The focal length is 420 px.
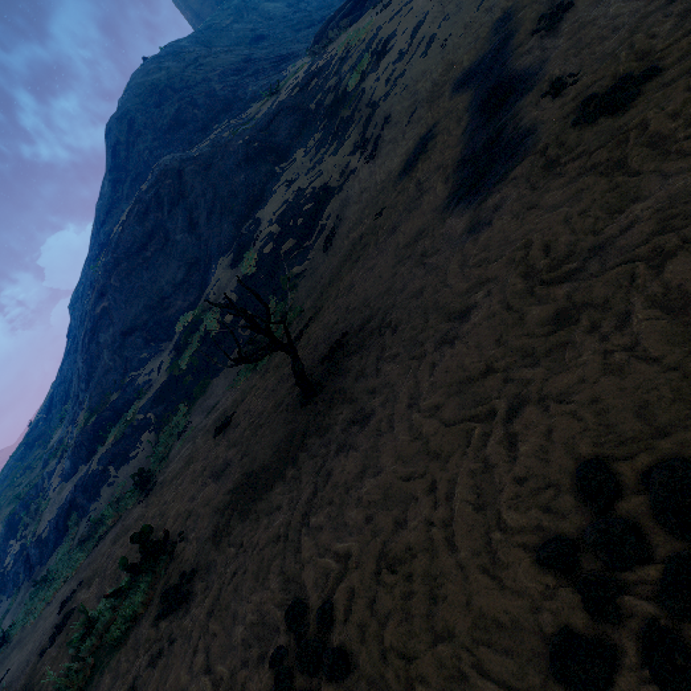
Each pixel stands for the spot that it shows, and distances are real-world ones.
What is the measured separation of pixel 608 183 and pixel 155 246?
80.4 feet

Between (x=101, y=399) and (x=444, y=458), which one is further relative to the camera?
(x=101, y=399)

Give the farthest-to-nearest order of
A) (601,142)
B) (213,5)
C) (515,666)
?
(213,5), (601,142), (515,666)

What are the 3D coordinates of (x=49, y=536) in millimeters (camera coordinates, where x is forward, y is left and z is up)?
(19320, 13925, -8963)

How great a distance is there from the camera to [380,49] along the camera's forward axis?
1474cm

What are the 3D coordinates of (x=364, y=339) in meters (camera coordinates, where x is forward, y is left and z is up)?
(5.89, -0.25, 0.09)

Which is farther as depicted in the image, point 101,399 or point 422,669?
point 101,399

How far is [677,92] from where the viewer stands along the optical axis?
3.73m

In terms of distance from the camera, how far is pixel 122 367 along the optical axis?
22.4 m

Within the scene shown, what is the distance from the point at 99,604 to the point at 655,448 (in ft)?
28.9

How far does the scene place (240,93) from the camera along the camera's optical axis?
3029 cm

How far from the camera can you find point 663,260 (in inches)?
102

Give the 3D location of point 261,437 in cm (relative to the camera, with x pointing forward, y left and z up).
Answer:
(663, 134, -143)

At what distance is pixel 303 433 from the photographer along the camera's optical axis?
17.6ft

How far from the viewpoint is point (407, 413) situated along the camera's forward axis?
12.1 ft

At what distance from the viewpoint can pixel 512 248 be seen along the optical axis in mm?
4221

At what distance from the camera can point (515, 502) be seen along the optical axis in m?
2.27

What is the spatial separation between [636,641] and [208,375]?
15.4 meters

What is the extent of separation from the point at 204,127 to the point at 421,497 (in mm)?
34756

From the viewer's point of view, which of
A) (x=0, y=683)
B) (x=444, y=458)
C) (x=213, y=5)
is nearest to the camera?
(x=444, y=458)

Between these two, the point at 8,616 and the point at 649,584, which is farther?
the point at 8,616

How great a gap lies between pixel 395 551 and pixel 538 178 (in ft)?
13.8

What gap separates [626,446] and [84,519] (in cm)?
2069
